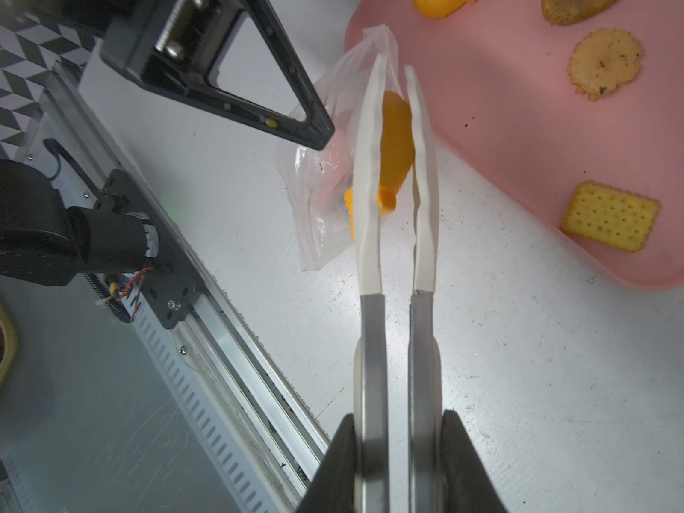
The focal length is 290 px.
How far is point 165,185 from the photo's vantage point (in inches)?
14.61

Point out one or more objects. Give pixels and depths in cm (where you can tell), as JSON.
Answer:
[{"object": "orange cookie", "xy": [394, 137]}, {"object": "pink plastic tray", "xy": [508, 116], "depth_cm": 20.3}]

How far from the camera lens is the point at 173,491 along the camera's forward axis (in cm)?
33.9

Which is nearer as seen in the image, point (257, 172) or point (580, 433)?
point (580, 433)

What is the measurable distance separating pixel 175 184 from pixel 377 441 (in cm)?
37.3

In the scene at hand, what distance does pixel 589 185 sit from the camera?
17.1 cm

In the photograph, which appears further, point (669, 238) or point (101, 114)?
point (101, 114)

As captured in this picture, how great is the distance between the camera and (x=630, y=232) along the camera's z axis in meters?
0.160

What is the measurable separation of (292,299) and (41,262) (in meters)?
0.216

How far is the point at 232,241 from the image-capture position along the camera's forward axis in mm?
322

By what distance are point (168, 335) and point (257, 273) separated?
141 mm

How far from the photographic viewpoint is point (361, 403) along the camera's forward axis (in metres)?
0.078

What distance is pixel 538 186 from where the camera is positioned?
0.192 meters

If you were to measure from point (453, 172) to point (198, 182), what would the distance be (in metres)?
0.279

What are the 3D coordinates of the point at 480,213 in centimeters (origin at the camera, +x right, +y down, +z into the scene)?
(10.7, -3.1, 21.0)

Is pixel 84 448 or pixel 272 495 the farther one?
pixel 84 448

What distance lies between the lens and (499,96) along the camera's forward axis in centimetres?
20.7

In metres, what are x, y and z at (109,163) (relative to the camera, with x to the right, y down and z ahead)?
(-0.293, -0.109, 0.413)
